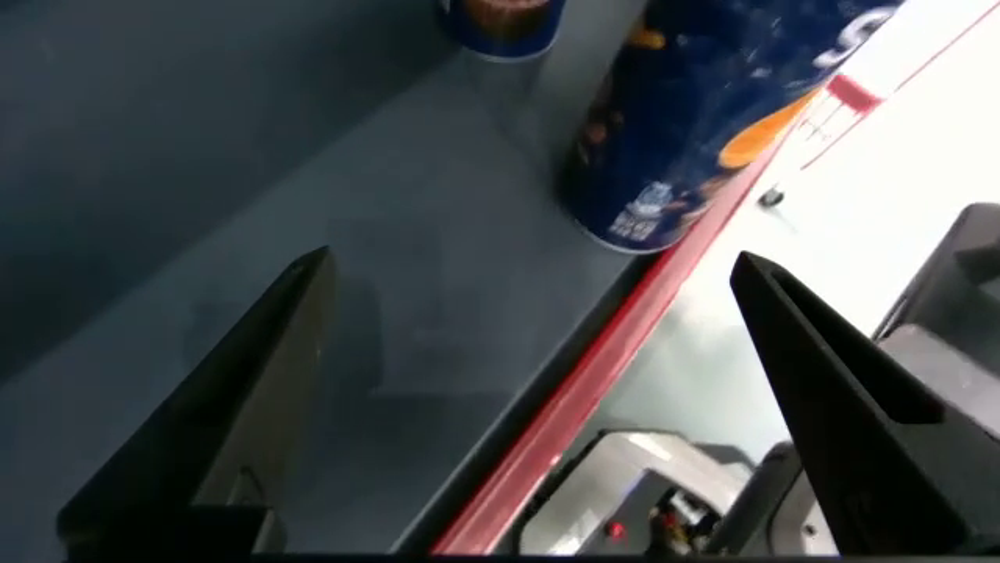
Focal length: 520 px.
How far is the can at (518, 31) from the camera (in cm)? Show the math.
Real size ≈ 5.7 cm
Edge pixels: (447, 31), (557, 31)
Size in the image = 557 − 447 = 110 px
Depth = focal length × real size ÷ size in the image = 520 × 5.7 ÷ 110 = 26.9 cm
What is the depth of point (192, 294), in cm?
19.7
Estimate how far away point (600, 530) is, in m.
0.87
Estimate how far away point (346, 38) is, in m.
0.26
